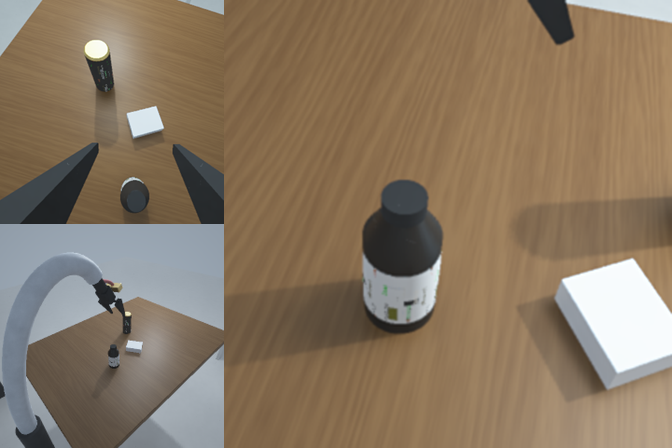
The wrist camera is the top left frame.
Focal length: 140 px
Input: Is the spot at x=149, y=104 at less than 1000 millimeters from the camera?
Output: yes
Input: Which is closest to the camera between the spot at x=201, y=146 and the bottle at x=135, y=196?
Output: the bottle at x=135, y=196
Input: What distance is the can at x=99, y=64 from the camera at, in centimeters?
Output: 31.4 centimeters
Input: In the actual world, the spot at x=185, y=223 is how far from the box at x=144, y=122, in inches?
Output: 10.3 inches
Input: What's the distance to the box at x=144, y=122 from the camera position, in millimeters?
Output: 355 millimeters
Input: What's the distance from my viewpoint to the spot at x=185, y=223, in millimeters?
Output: 285 millimeters
